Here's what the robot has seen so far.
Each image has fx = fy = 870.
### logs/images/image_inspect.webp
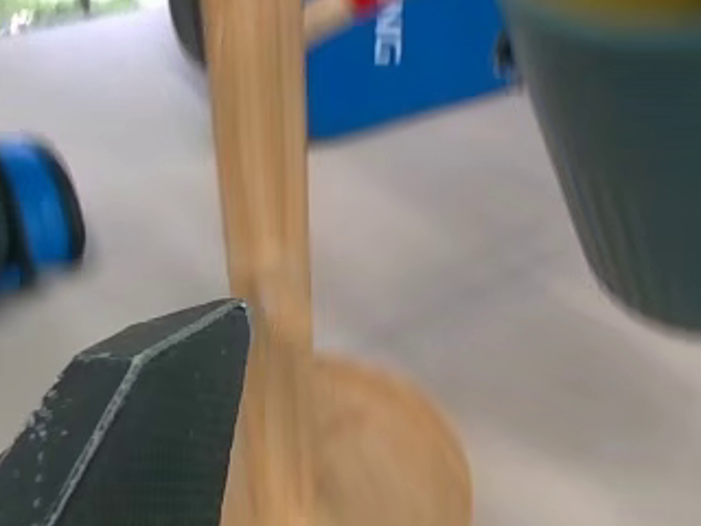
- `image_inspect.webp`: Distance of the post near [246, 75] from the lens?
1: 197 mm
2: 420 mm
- 1
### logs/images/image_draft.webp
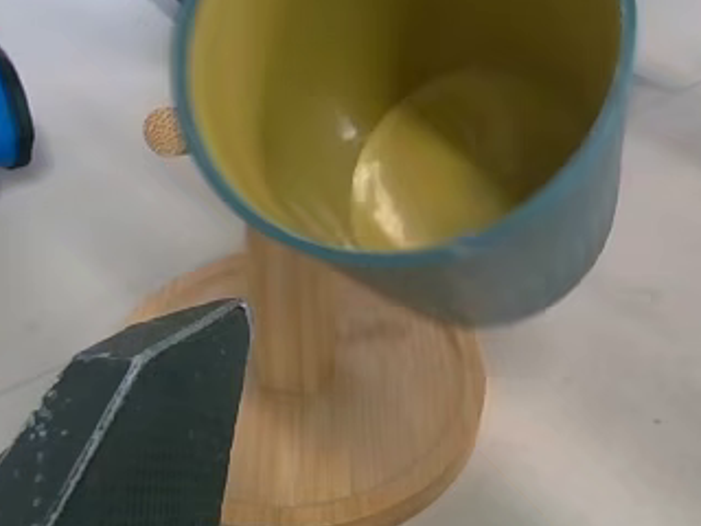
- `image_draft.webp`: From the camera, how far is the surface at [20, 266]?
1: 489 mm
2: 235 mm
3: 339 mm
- 3
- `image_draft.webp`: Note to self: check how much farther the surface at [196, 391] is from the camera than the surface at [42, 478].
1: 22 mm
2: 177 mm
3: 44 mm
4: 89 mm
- 1
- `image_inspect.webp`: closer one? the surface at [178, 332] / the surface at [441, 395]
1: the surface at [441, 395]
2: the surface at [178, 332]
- 2
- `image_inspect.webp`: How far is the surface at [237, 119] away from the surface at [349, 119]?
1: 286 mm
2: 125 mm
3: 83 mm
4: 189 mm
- 1
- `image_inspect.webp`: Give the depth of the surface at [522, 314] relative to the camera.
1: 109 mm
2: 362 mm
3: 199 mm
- 2
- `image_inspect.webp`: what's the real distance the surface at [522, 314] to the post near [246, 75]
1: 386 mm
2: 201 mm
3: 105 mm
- 2
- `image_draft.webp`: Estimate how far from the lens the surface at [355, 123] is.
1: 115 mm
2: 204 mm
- 2
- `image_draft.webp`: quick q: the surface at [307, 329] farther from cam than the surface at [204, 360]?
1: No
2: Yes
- 2
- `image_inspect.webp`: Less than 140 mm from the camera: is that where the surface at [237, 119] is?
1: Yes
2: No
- 2
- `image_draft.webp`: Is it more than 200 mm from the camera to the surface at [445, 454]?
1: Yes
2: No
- 1
